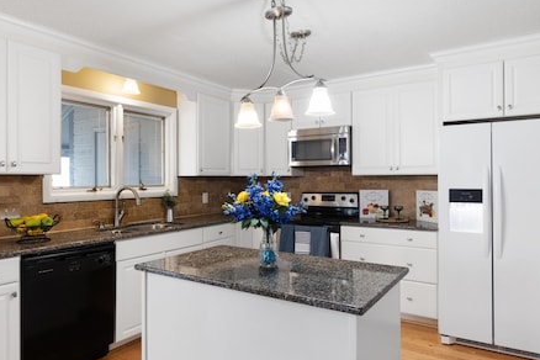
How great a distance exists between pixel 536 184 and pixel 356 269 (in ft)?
5.59

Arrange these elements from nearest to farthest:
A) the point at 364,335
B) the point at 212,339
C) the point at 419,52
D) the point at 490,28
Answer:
1. the point at 364,335
2. the point at 212,339
3. the point at 490,28
4. the point at 419,52

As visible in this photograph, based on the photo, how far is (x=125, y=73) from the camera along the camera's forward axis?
133 inches

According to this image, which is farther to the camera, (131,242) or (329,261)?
(131,242)

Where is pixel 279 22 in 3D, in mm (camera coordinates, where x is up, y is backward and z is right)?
(1054, -2610, 66)

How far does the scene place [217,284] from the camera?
174cm

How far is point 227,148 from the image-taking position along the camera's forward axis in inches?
180

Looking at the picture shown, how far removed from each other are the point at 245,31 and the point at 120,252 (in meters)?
1.89

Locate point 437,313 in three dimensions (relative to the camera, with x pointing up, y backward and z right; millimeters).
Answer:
(-1163, -3321, 1457)

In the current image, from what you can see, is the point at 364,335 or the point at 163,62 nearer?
the point at 364,335

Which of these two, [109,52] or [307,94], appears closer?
[109,52]

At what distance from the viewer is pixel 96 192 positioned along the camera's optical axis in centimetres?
354

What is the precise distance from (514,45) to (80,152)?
3667 mm

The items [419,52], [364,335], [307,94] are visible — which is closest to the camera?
[364,335]

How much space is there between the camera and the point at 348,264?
2.06 m

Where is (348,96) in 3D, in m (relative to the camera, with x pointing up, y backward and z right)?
(0.87, -4.04, 0.83)

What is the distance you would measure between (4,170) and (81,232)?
803 millimetres

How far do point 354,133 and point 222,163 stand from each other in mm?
1527

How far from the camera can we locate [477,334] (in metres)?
2.94

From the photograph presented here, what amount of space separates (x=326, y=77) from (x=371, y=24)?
1.42 m

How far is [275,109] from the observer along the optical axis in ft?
6.85

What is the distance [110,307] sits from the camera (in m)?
2.98

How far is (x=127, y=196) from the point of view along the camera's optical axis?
12.4 ft
